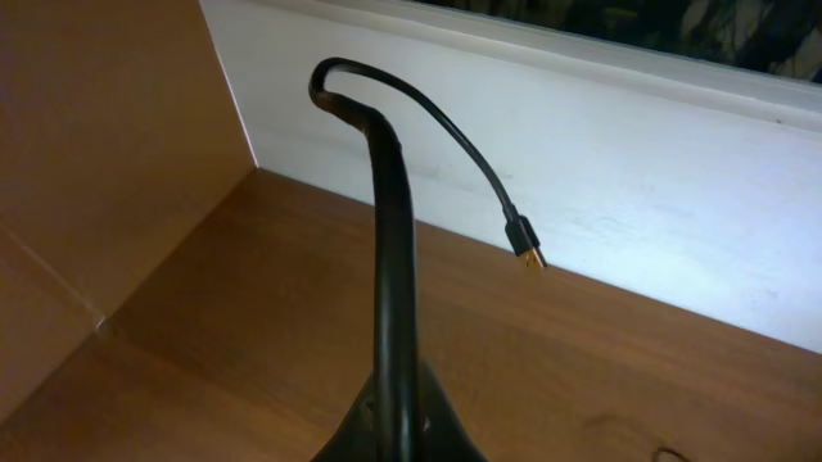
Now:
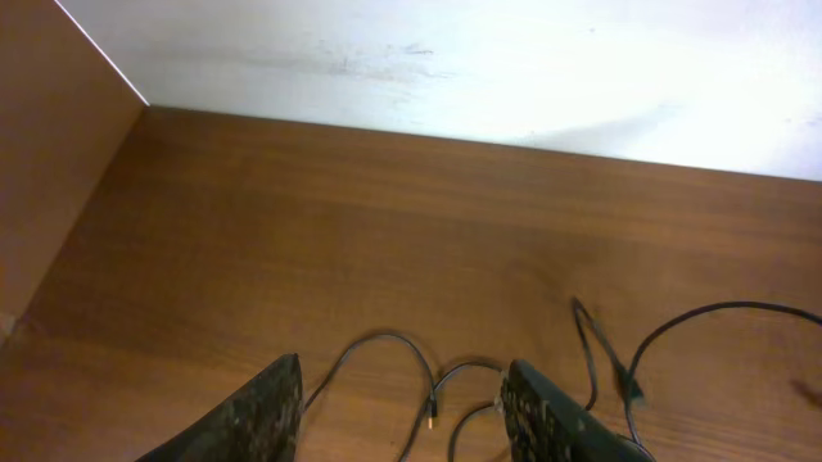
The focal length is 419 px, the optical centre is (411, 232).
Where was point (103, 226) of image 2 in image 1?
[196, 257]
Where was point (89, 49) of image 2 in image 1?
[234, 118]
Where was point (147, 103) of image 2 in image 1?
[257, 165]
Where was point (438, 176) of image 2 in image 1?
[493, 281]
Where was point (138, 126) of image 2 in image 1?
[244, 182]
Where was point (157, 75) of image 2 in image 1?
[277, 147]
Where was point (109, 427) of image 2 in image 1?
[154, 439]
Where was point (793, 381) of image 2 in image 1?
out of view
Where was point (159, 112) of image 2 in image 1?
[265, 174]
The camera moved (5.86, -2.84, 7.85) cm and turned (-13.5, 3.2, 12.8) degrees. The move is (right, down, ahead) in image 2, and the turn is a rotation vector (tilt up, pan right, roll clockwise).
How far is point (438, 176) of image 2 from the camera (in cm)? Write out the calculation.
Same point in image 1: (493, 281)
Lens distortion: small
Corrected for the turn = (493, 281) rotated by (13.5, -3.2, -12.8) degrees = (467, 166)
Parallax in x = 467 − 438 = 29 px
Pixels from centre = 467 − 411 = 56 px
Depth = (focal length × move right − pixels from centre × move ahead) ÷ parallax = (419 × 5.86 − 56 × 7.85) ÷ 29 = (2455.34 − 439.6) ÷ 29 = 2015.74 ÷ 29 = 69.5 cm
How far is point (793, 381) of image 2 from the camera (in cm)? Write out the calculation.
Same point in image 1: out of view, so can't triangulate
Depth ≈ 52.3 cm
